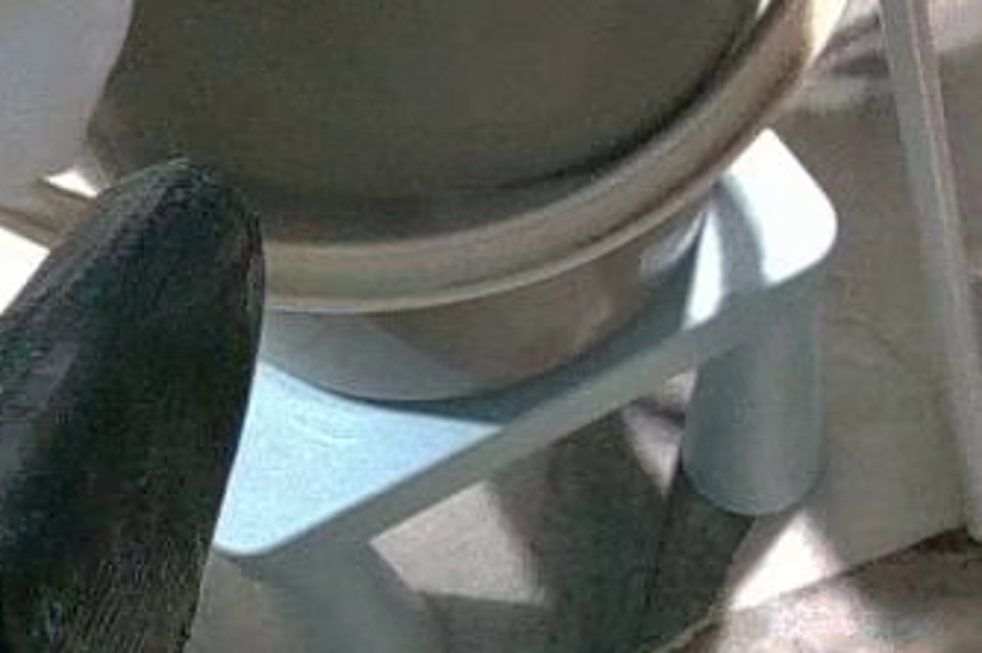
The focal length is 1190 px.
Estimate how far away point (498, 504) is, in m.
0.757
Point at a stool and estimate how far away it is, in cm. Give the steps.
Position in the image: (330, 466)
Edges: (264, 587), (828, 263)
Apparent size = sqrt((828 - 264)^2 + (587 - 263)^2) = 650 px
Real size ≈ 27.1 cm
Depth = focal length * real size / apparent size = 1190 * 27.1 / 650 = 49.6 cm
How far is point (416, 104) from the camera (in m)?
0.256
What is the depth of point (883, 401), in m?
0.773
